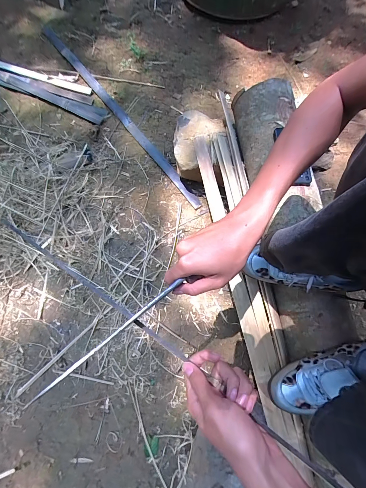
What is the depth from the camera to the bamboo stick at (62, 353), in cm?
75.8
